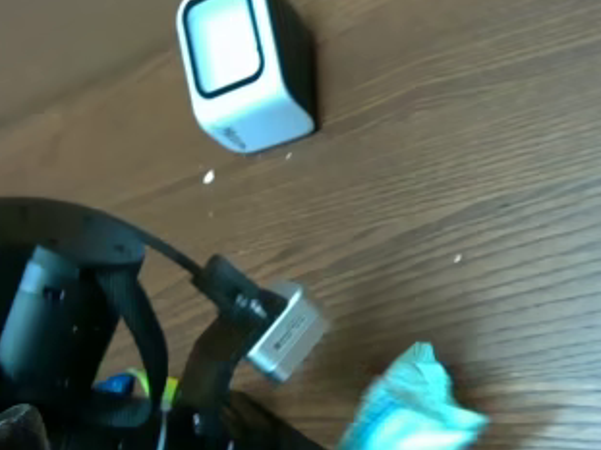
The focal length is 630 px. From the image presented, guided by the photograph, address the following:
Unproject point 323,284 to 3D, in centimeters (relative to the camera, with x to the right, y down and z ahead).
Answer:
(1.8, 4.5, 47.5)

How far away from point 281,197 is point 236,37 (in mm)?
132

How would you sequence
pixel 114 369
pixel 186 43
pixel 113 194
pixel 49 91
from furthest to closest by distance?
1. pixel 49 91
2. pixel 113 194
3. pixel 114 369
4. pixel 186 43

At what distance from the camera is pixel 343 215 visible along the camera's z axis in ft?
1.581

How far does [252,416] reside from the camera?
11.78 inches

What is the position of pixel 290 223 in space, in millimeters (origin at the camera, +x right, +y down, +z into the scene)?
(-7, -2, 510)

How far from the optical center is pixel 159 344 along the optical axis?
26.4cm

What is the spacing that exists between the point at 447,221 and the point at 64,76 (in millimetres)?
519

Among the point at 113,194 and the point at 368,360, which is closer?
the point at 368,360

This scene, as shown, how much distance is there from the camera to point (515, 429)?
36.7cm

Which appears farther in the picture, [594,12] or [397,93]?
[397,93]

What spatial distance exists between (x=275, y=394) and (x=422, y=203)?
181mm

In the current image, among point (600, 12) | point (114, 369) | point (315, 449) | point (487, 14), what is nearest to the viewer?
point (315, 449)

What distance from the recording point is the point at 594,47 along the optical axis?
39.6 centimetres

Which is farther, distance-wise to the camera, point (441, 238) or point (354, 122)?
point (354, 122)

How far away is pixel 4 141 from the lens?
82.7 cm

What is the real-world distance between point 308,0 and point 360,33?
77mm

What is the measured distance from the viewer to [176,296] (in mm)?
567

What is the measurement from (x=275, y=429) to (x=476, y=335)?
6.39 inches

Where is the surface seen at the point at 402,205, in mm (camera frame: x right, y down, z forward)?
(75, -14, 452)

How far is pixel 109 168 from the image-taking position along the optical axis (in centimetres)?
67.6

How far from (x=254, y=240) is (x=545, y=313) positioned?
24.8cm

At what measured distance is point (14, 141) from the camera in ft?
2.669
